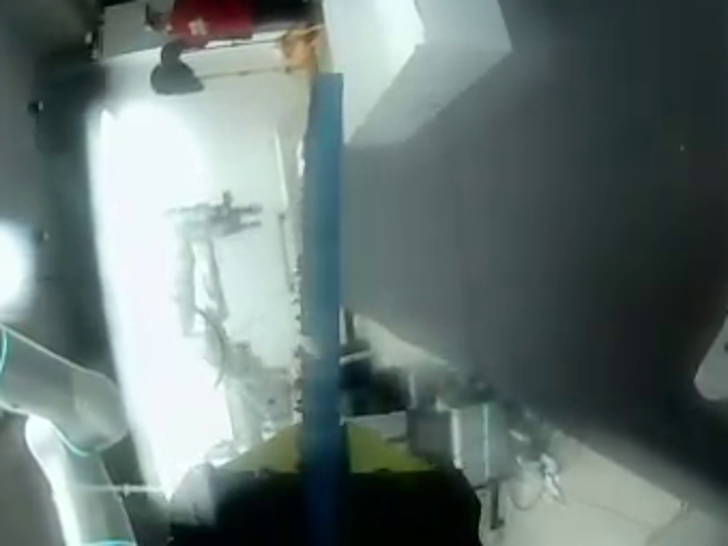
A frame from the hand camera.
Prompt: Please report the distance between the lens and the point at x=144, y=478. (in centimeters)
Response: 401.7 cm

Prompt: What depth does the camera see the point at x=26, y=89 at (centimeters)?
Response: 326.4 cm

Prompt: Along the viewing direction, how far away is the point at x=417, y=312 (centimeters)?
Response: 83.6 cm

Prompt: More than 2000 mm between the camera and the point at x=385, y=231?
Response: no

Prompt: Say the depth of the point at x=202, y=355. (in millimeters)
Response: 1482 mm

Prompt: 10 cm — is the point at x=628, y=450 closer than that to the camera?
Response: no

